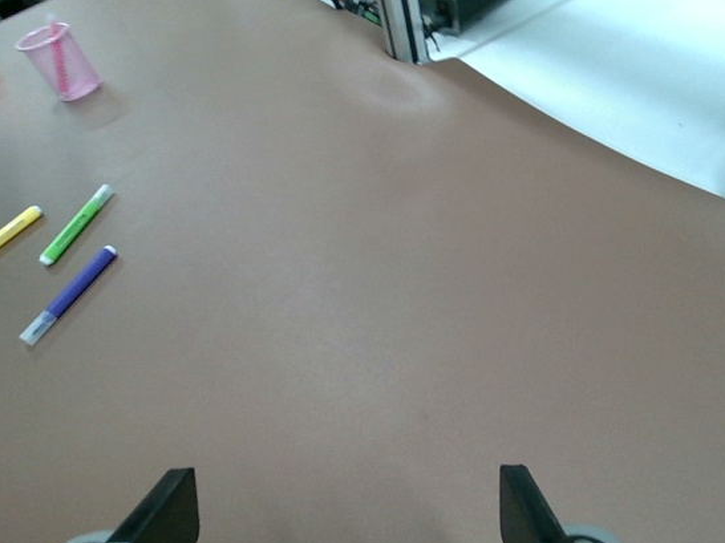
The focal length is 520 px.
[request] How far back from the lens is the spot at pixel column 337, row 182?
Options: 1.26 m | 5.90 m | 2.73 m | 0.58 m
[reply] 0.58 m
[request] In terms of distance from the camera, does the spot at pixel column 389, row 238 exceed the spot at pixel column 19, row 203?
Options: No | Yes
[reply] No
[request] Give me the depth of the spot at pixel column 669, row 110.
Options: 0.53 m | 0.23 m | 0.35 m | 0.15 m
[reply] 0.53 m
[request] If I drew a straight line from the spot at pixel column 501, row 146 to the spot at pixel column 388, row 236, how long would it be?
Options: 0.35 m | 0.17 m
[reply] 0.17 m
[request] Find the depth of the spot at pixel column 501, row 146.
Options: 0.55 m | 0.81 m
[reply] 0.55 m
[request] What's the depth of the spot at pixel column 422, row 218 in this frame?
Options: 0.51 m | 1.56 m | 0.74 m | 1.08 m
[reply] 0.51 m
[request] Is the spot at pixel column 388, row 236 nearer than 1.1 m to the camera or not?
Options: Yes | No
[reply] Yes
